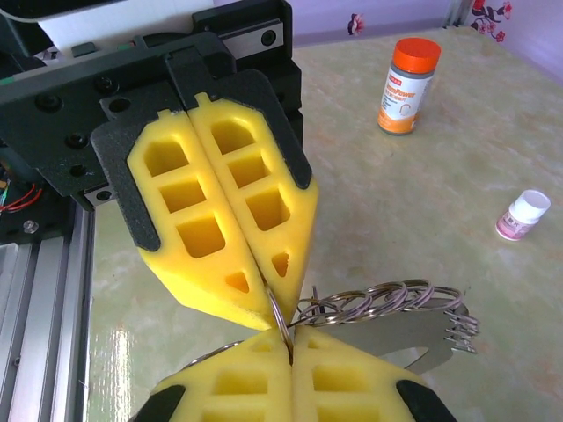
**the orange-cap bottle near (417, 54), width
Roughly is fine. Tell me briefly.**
To fit around the orange-cap bottle near (417, 54), the fingers should spread 5 centimeters.

